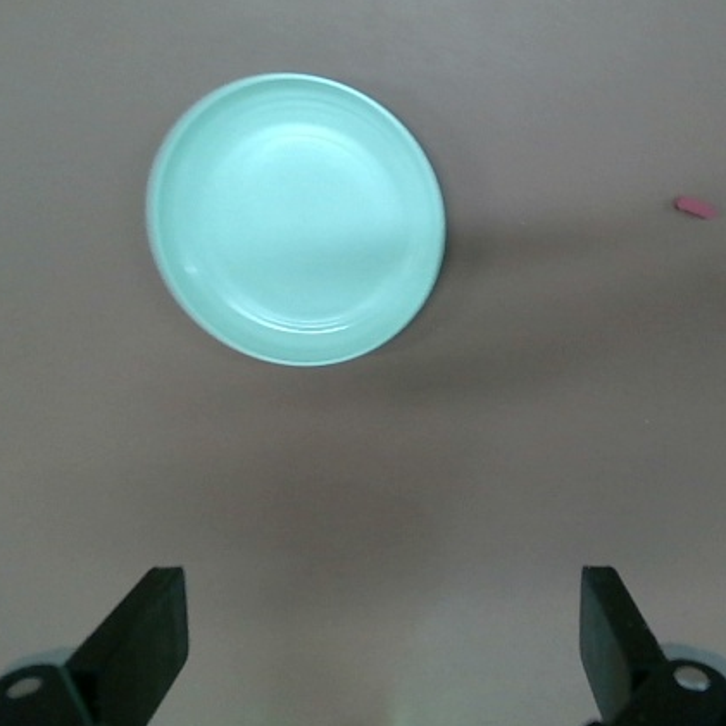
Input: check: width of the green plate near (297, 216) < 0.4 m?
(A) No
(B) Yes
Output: (B)
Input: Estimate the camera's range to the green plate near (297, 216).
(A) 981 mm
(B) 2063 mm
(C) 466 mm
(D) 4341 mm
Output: (C)
